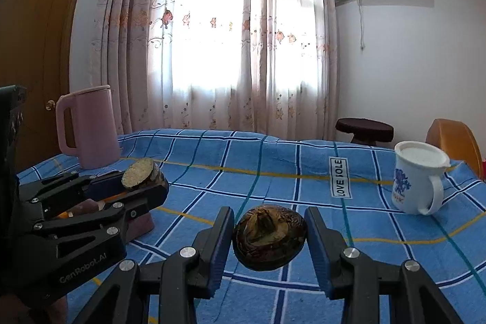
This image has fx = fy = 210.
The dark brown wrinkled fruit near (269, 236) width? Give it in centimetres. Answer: 3.7 centimetres
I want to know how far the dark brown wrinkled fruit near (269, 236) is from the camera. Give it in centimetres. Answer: 10.0 centimetres
